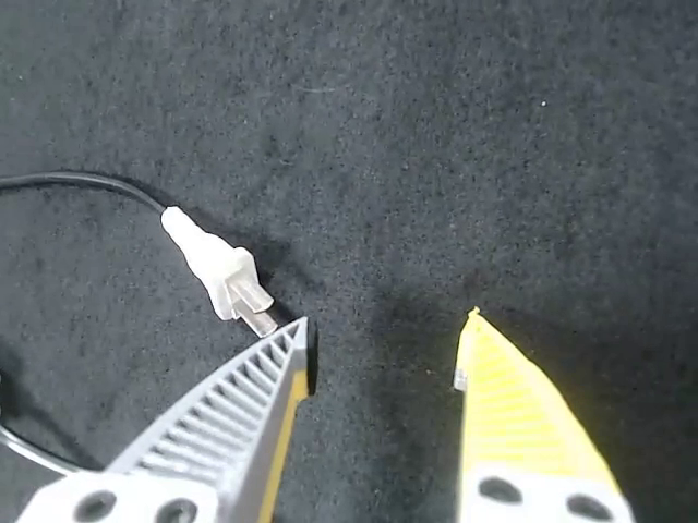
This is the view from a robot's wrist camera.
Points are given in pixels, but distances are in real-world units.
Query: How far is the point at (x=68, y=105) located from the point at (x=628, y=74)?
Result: about 18.8 centimetres
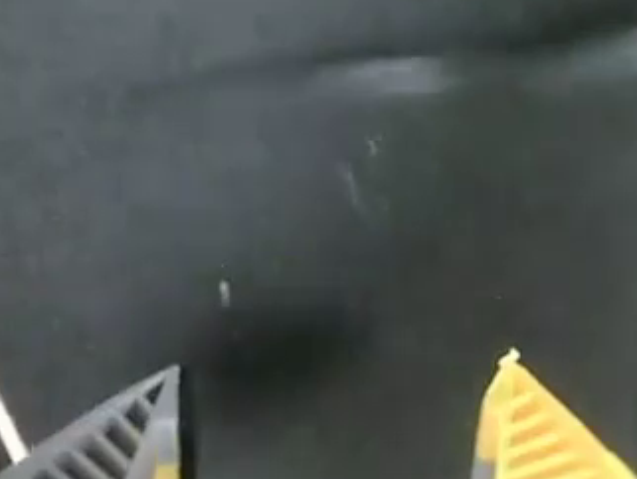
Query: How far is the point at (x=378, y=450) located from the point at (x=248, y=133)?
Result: about 7.5 centimetres
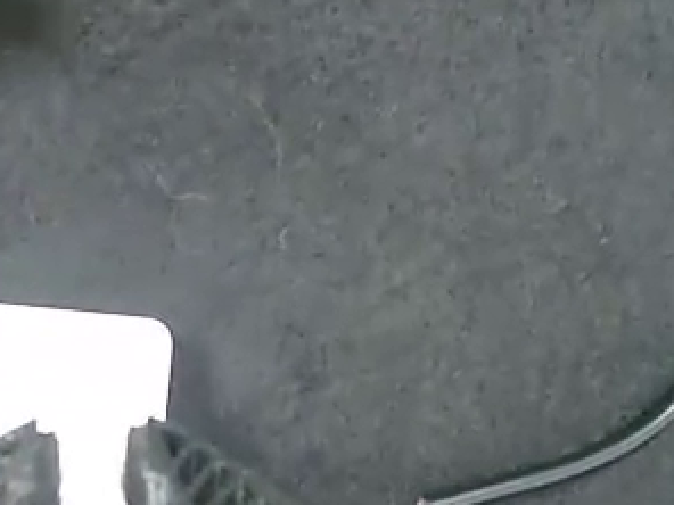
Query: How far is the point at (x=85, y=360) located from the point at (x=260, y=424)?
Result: about 4.2 centimetres
